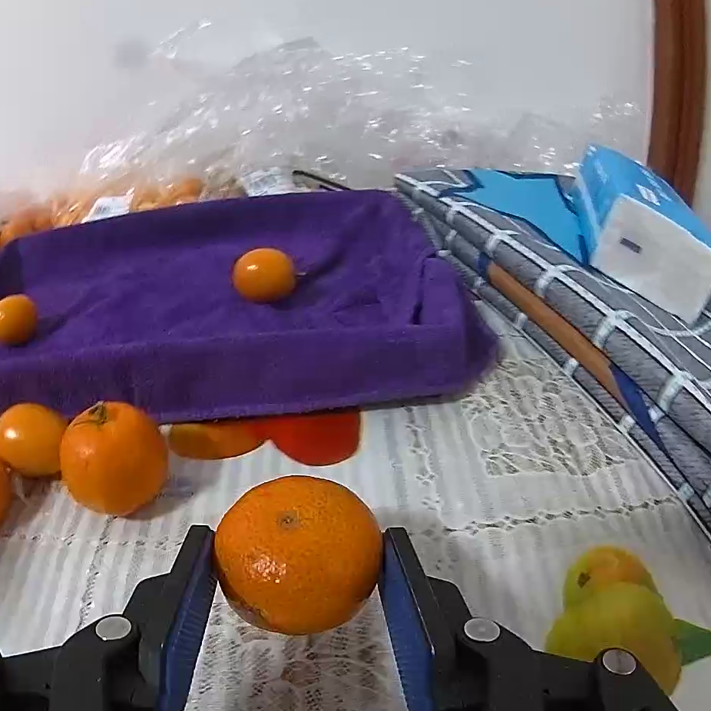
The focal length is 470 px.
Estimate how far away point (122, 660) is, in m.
0.071
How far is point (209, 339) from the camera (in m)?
0.186
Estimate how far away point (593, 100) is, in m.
0.378
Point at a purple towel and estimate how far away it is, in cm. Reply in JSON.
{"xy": [145, 320], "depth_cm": 26.6}
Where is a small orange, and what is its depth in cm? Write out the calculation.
Position in the image: (299, 546)
Endpoints: (214, 554), (381, 554)
Apparent size = 381 - 214 = 167 px
Real size ≈ 3.9 cm
Distance = focal length * real size / apparent size = 470 * 3.9 / 167 = 11.0 cm
